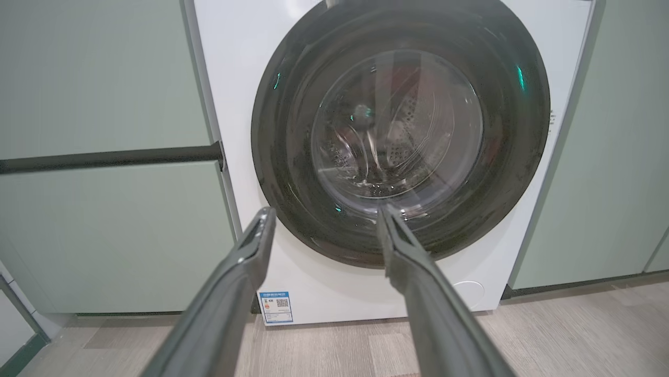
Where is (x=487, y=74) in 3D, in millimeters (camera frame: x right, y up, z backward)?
(233, 190, -381)

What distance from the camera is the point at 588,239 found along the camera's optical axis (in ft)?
1.97

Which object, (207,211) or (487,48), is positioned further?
(207,211)

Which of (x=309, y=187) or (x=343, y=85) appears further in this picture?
(x=309, y=187)

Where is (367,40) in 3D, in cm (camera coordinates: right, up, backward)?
(4.7, 22.8, -36.2)

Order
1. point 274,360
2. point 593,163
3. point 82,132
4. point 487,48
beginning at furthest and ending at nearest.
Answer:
point 274,360 > point 593,163 > point 82,132 > point 487,48

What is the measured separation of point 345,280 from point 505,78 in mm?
485

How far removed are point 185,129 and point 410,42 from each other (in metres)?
0.39

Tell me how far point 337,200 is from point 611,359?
2.499ft

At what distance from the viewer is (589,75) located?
1.389 feet

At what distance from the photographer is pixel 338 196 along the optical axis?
1.648 ft

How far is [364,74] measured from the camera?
1.322 feet

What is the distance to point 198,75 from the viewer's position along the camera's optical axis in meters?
0.39

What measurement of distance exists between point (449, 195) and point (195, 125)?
0.47 meters

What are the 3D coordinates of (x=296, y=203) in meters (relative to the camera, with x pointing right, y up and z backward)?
(-0.068, -0.008, -0.465)

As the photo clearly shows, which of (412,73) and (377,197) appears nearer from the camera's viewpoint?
(412,73)

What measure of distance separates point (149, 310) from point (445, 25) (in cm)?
87.8

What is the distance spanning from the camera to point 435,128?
45.6 cm

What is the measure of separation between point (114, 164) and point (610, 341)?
1.21m

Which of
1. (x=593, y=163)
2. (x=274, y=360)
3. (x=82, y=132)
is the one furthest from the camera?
(x=274, y=360)

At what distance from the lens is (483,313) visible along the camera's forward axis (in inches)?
27.68

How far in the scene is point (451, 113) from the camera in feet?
1.43

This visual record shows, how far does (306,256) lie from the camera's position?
1.802ft
